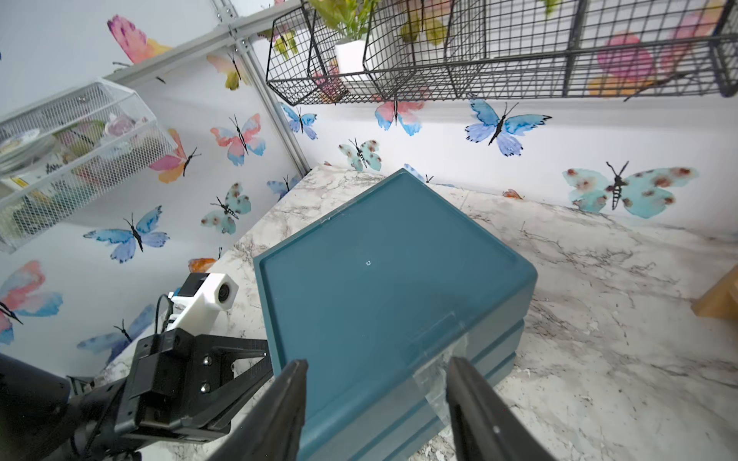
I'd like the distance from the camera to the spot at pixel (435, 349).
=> Its depth is about 174 millimetres.
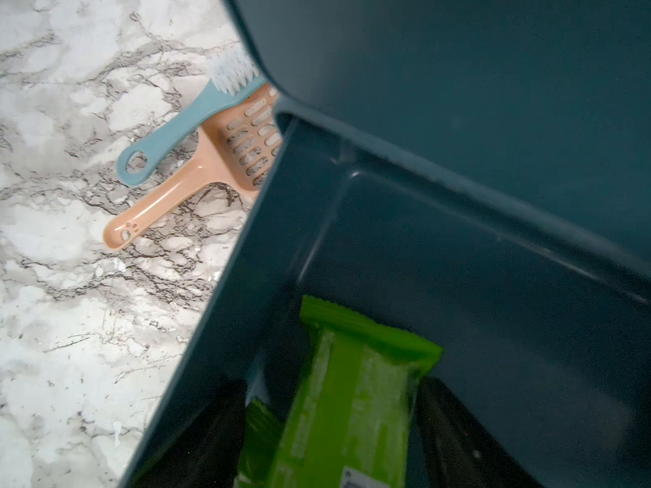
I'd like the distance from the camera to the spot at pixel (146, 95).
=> Its depth is about 245 millimetres.
